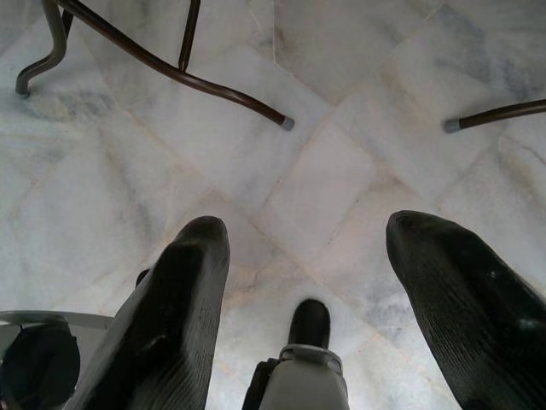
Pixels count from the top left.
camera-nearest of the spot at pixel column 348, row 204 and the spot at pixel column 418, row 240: the spot at pixel column 418, row 240
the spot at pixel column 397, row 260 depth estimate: 0.098 m
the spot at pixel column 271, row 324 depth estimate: 0.634 m
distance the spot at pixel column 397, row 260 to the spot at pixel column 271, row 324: 0.575 m
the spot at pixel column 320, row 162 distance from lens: 0.690 m
